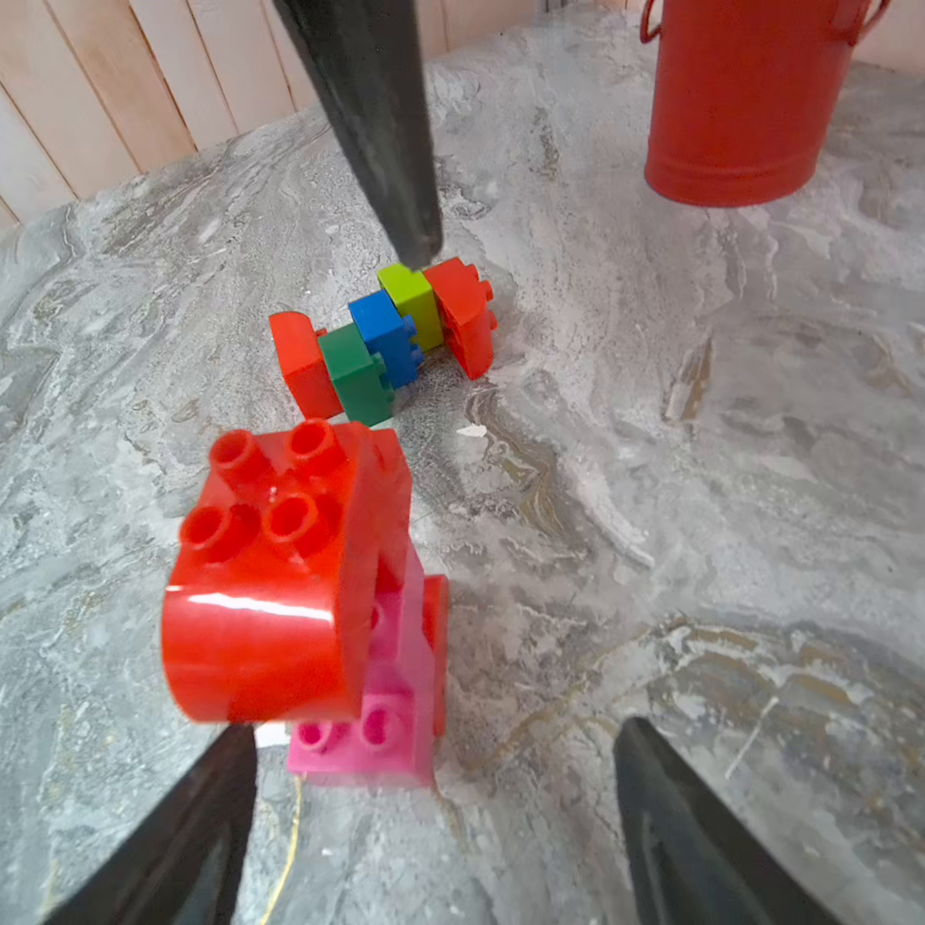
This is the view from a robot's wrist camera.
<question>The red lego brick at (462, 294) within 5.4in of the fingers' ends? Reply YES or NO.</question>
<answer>NO</answer>
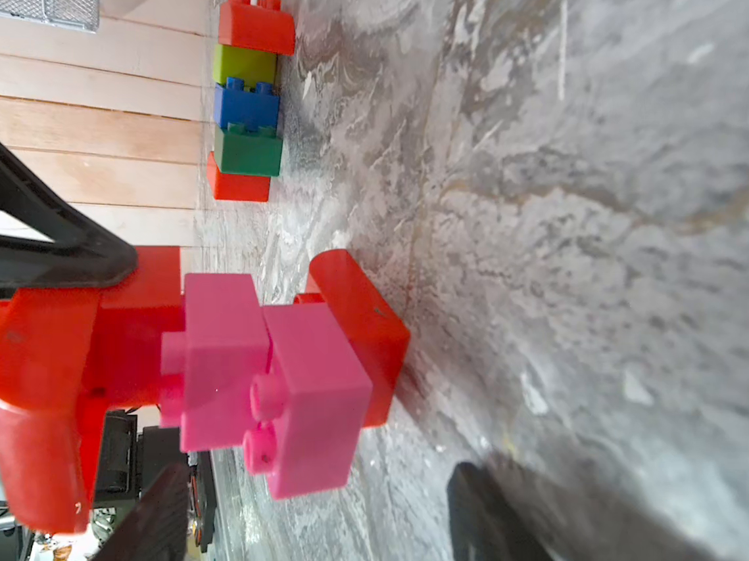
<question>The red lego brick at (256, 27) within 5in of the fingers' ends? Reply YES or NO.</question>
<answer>NO</answer>
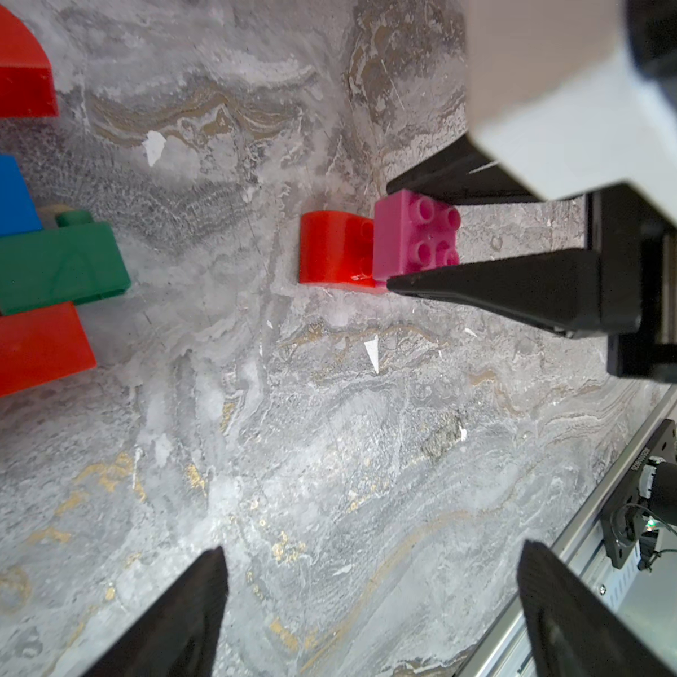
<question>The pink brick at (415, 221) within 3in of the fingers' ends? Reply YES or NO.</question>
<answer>NO</answer>
